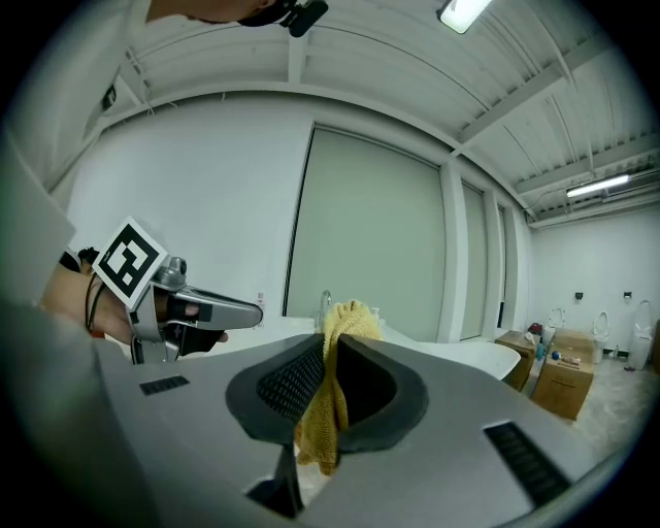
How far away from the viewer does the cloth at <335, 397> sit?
About 8.8 centimetres from the camera.
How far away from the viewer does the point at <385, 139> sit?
About 140.2 centimetres from the camera.
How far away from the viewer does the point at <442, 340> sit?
About 131.7 centimetres from the camera.
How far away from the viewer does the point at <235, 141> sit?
About 100.1 centimetres from the camera.
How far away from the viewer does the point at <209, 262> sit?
About 91.6 centimetres from the camera.
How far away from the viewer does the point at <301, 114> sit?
About 113.0 centimetres from the camera.
